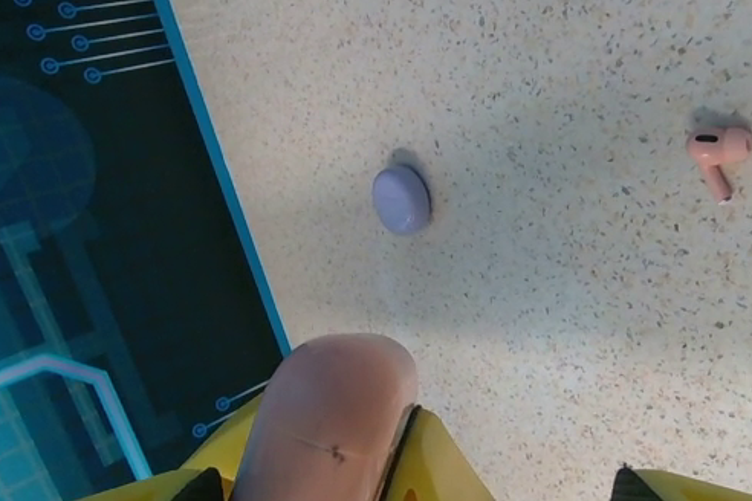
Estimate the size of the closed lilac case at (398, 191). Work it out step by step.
True size ≈ 4.9 cm
Endpoints: (388, 165), (415, 232)
Apparent size = √((415 − 388)² + (232 − 165)²) = 72 px
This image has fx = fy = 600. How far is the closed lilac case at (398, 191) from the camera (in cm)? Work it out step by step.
Distance = focal length × true size / apparent size = 600 × 4.9 / 72 = 40.8 cm
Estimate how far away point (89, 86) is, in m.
0.688
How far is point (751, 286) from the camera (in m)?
0.250
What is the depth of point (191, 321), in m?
0.758
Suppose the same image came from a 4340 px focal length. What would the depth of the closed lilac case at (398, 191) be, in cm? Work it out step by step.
Distance = focal length × true size / apparent size = 4340 × 4.9 / 72 = 295.4 cm
